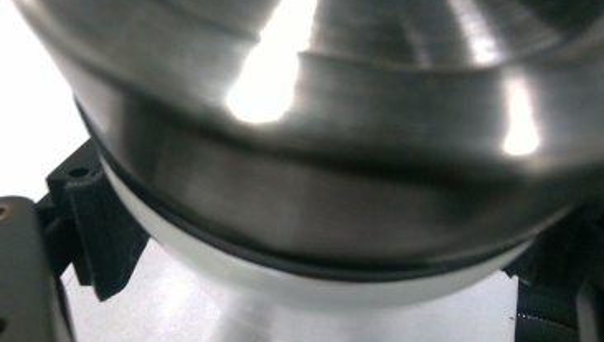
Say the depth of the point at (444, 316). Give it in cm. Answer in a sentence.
The point at (444, 316) is at a depth of 17.5 cm.
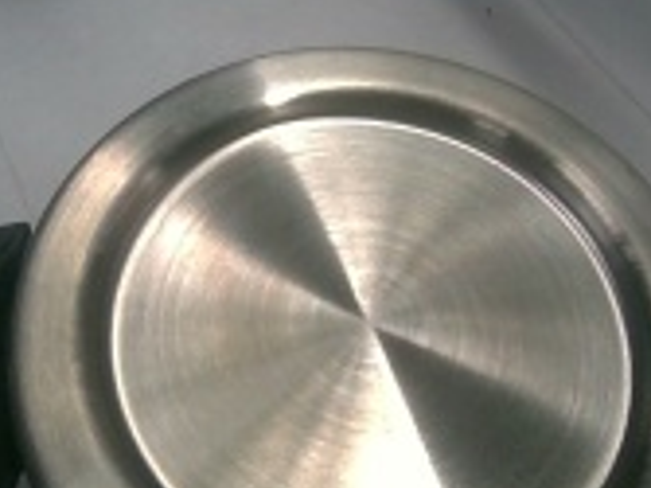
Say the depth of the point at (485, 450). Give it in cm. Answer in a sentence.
The point at (485, 450) is at a depth of 7.5 cm.
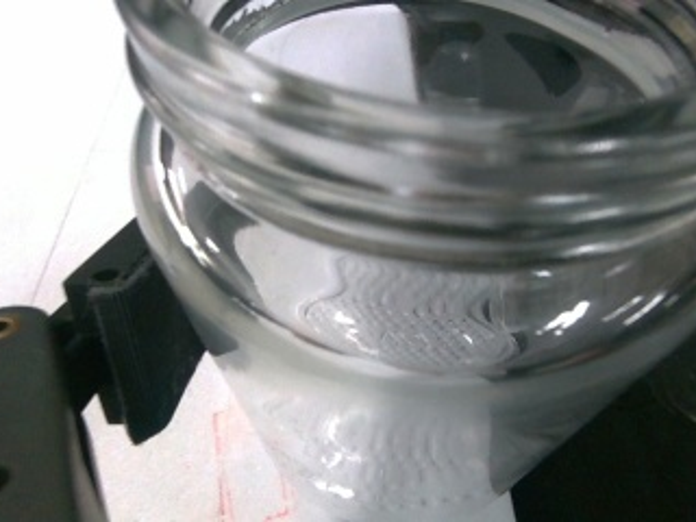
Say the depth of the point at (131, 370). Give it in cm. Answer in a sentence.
The point at (131, 370) is at a depth of 7.8 cm.
